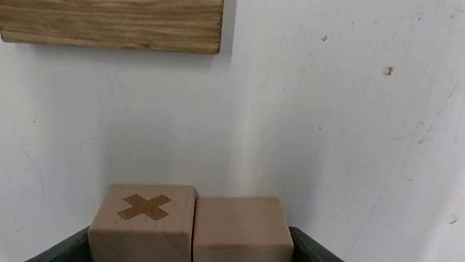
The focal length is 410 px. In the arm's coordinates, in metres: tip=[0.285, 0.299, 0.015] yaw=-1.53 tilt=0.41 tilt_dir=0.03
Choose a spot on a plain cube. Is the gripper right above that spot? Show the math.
Plain cube: at (244, 247)
Where the gripper would land: (192, 234)
Gap right in the picture ≈ 0.017 m
Gap up in the picture ≈ 0.013 m, after correcting for the viewing angle (in raw pixels, the point is below the landing spot)
Picture right, in the arm's axes = (cos(yaw), sin(yaw)) = (cos(-1.53), sin(-1.53)) = (0.041, -0.999)
Picture up, in the arm's axes = (-sin(yaw), cos(yaw)) = (0.999, 0.041)
Move = gap right × picture right + gap up × picture up = 0.017 × (0.041, -0.999) + 0.013 × (0.999, 0.041) = (0.014, -0.016) m
Goal = tip + move = (0.285, 0.299) + (0.014, -0.016) = (0.299, 0.283) m
Length of the move = √(0.014² + (-0.016)²) = 0.021 m
Lined up (within 0.02 m)? 0.021 ≥ 0.02, so no
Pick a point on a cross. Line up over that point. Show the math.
Cross: at (149, 207)
Where the gripper would land: (192, 234)
Gap right in the picture ≈ -0.012 m
Gap up in the picture ≈ 0.019 m
Picture right, in the arm's axes = (cos(yaw), sin(yaw)) = (cos(-1.53), sin(-1.53)) = (0.041, -0.999)
Picture up, in the arm's axes = (-sin(yaw), cos(yaw)) = (0.999, 0.041)
Move = gap right × picture right + gap up × picture up = -0.012 × (0.041, -0.999) + 0.019 × (0.999, 0.041) = (0.018, 0.013) m
Goal = tip + move = (0.285, 0.299) + (0.018, 0.013) = (0.303, 0.312) m
Length of the move = √(0.018² + 0.013²) = 0.022 m
Lined up already (within 0.02 m)? 0.022 ≥ 0.02, so no
